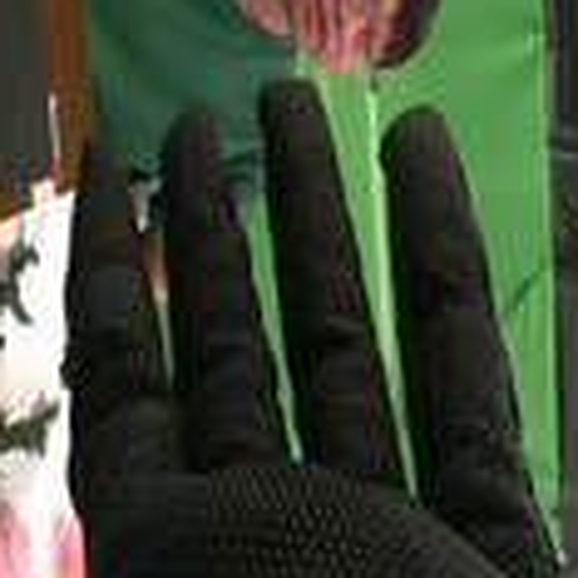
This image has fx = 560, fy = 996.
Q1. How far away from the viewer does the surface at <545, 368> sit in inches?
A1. 48.8

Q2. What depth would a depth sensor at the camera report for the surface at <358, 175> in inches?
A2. 46.2

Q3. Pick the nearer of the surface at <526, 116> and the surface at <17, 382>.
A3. surface at <17, 382>

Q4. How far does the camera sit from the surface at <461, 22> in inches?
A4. 46.1

